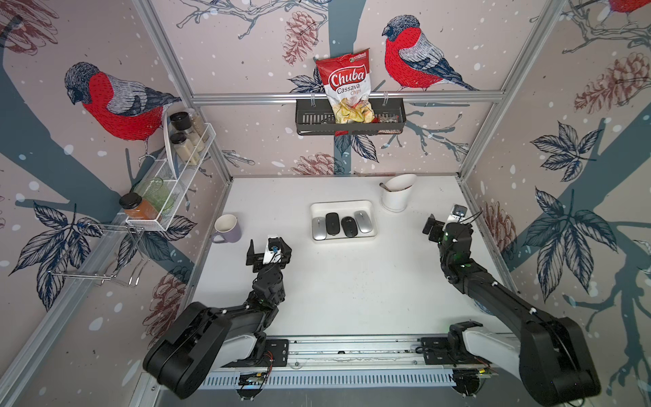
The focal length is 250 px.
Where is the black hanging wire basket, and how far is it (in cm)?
(314, 117), 95.0 cm
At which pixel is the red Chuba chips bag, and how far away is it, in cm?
(351, 103), 86.7 cm
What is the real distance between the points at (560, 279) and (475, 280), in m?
0.401
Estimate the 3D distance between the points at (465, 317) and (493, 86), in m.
0.847
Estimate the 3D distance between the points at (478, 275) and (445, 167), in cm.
76.2
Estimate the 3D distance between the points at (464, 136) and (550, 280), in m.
0.652
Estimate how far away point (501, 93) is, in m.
0.940
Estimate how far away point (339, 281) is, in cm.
89.5
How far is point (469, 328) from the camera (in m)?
0.648
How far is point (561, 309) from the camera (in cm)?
74.2
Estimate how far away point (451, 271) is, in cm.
64.2
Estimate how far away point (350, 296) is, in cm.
86.5
